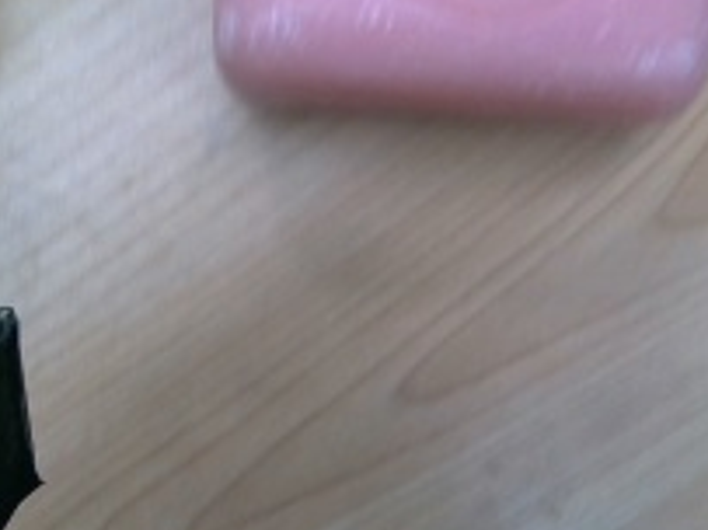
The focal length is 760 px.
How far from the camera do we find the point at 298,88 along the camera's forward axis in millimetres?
119

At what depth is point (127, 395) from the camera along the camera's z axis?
0.464ft

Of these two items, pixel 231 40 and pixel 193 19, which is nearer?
pixel 231 40

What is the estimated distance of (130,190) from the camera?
0.140 m

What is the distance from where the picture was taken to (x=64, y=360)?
14.1cm

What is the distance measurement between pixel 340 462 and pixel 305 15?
8.1cm

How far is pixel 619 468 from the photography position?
147 millimetres

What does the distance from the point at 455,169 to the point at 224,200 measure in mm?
43

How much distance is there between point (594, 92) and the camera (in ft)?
0.388

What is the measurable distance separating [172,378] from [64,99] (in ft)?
0.181

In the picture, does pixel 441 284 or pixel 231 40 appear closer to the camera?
pixel 231 40

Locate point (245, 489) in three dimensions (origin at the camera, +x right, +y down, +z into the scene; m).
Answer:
(-0.021, 0.044, 0.143)

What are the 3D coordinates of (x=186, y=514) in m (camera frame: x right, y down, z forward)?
(-0.033, 0.049, 0.143)

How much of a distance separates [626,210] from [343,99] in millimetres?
60

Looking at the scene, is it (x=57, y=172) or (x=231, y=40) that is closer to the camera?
(x=231, y=40)

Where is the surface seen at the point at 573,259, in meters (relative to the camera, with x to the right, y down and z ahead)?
(0.041, -0.001, 0.145)

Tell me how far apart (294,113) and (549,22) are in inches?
1.89

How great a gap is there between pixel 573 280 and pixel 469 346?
23 mm

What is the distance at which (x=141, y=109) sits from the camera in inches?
5.48

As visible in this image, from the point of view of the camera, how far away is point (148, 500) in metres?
0.142

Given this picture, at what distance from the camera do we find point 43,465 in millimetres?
141
